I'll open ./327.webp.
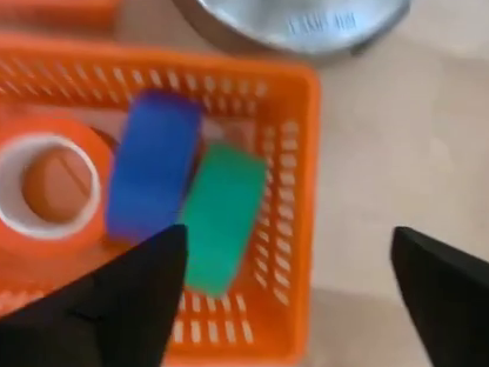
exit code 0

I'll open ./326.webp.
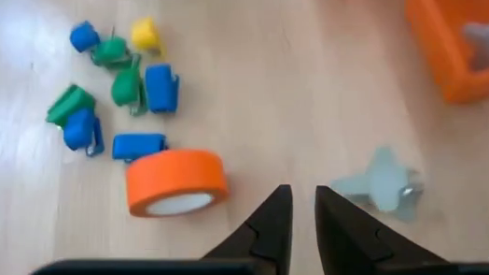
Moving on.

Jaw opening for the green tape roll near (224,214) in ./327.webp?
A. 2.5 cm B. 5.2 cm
A.
